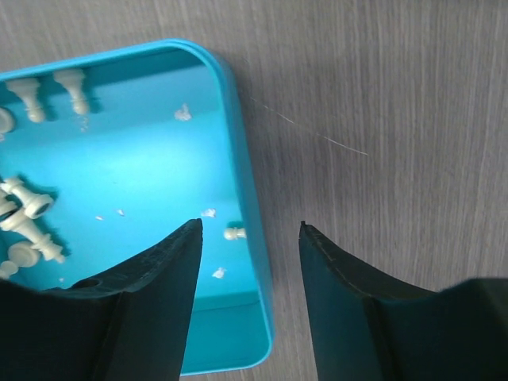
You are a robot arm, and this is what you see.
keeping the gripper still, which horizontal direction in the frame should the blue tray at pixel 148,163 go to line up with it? right
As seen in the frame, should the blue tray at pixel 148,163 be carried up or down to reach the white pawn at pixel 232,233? down
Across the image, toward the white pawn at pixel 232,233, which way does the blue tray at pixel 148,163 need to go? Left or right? right
